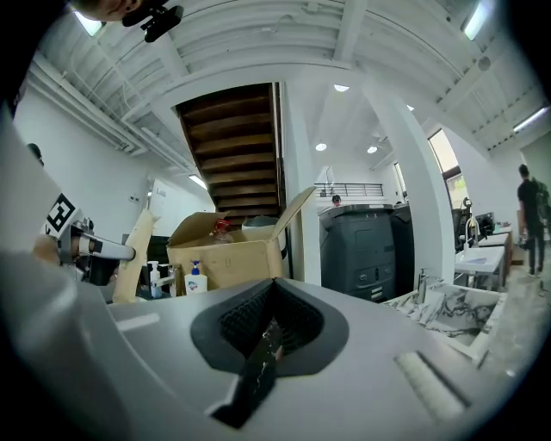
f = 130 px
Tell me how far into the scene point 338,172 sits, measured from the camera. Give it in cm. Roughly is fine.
517 cm

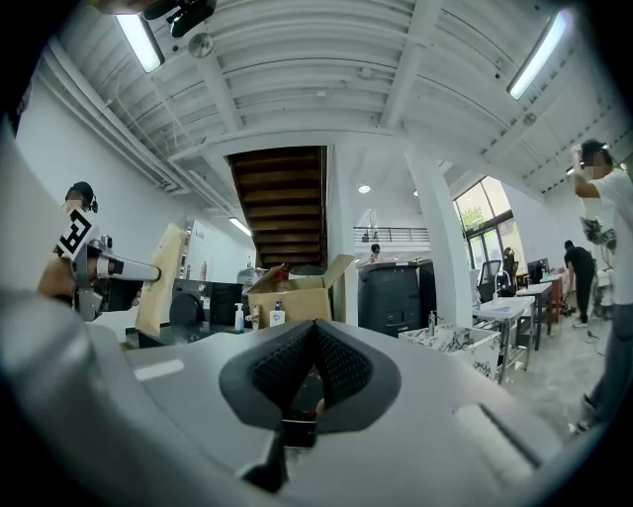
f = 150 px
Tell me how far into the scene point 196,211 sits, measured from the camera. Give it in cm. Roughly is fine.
253 cm

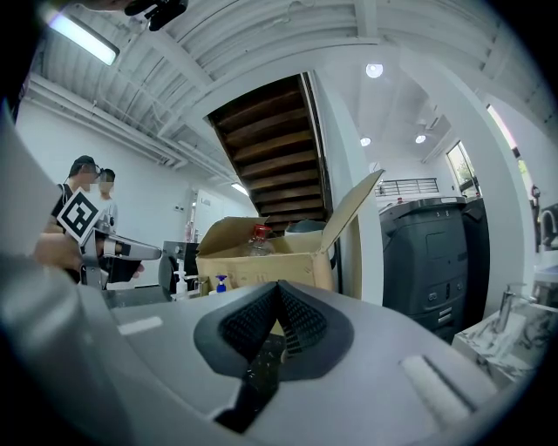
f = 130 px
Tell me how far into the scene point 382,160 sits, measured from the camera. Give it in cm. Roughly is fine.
449 cm

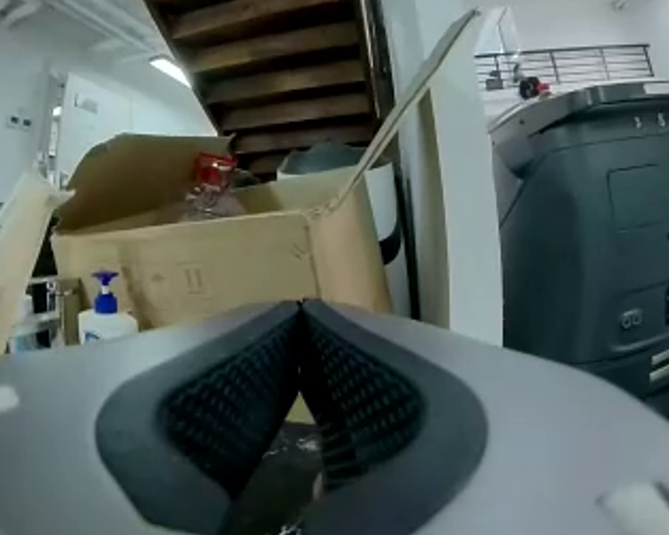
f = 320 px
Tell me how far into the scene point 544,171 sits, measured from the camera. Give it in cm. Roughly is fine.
63 cm

